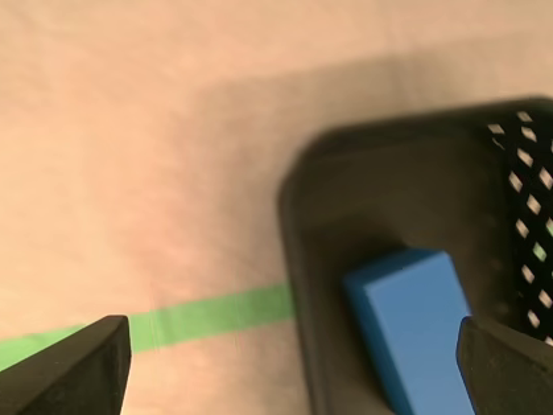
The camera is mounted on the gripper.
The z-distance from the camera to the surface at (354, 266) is 10.7 inches.
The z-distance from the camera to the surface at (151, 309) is 10.0 inches.
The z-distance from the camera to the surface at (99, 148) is 9.9 inches.
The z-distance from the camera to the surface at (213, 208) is 10.3 inches.
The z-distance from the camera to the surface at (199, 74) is 10.3 inches.
